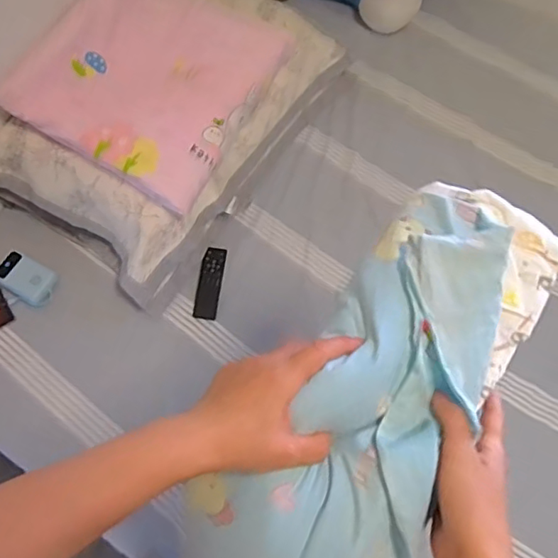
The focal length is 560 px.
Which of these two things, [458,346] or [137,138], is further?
[137,138]

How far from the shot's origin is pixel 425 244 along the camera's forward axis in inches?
17.77

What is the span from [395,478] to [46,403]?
2.460ft

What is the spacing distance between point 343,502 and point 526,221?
10.67 inches

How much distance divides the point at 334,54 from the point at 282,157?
227mm

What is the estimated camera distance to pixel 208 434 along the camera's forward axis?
386 mm

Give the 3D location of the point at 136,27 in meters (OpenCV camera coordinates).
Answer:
(-0.248, -0.440, 0.923)

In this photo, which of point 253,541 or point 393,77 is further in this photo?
point 393,77

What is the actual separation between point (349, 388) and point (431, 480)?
7.8cm

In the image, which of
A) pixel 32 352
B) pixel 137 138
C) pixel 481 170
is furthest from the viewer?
pixel 481 170

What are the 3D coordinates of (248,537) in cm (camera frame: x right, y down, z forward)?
(-2.4, 18.3, 42.6)

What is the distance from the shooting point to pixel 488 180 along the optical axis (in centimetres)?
118.8

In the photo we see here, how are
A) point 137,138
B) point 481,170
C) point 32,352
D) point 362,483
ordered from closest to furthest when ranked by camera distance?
point 362,483 → point 137,138 → point 32,352 → point 481,170

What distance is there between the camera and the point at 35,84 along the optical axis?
0.856 meters

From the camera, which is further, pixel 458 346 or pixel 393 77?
pixel 393 77

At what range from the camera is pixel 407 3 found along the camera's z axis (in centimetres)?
121.5

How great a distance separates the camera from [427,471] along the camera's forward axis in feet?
1.347

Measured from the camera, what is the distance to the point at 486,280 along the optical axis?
44.5cm

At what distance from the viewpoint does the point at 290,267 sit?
3.384ft

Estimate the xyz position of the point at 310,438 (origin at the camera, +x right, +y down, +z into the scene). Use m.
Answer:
(0.021, 0.111, 0.417)

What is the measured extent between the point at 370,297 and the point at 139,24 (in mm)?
731

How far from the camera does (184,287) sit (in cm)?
100.4

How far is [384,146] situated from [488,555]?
928 millimetres
